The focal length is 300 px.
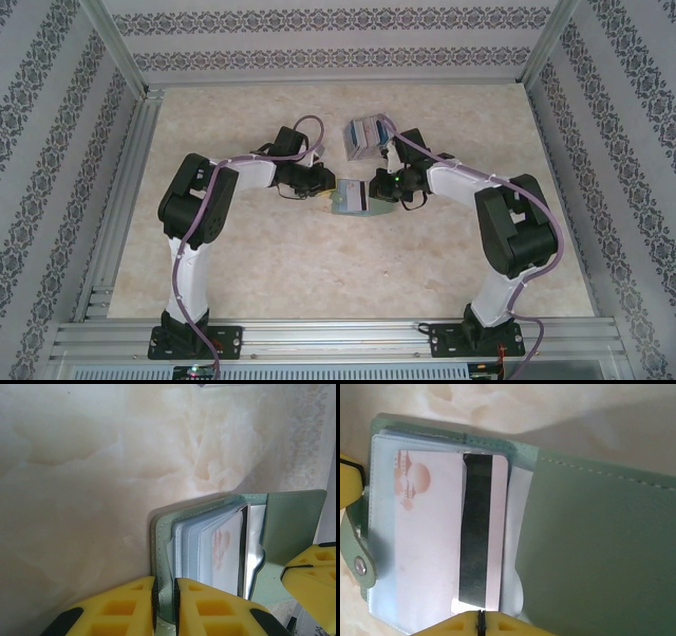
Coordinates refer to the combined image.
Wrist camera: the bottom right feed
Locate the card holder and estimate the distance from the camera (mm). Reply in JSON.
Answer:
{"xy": [616, 556], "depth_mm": 85}

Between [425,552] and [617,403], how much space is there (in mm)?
93

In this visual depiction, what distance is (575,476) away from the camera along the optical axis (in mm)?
92

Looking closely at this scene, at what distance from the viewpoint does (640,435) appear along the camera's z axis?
97 mm

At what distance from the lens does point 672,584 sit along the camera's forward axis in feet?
0.259

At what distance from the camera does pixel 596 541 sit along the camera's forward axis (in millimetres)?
88

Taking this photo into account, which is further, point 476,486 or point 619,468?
point 476,486

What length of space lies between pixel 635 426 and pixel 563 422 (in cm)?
2.3

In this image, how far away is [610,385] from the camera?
0.098 meters

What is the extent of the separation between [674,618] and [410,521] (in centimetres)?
10.2

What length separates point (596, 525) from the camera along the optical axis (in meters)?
0.088

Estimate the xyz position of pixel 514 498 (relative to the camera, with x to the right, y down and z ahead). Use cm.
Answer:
(0.2, -0.4, 10.8)

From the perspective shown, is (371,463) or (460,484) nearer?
(460,484)

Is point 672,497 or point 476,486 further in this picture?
point 476,486

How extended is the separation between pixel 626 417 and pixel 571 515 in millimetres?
37

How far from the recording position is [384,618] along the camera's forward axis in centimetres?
14.5

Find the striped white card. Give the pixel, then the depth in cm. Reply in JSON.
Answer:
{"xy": [432, 534], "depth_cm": 12.3}

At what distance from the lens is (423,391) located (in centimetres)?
13.1

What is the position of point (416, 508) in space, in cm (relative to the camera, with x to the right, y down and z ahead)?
(-3.9, -0.1, 12.5)
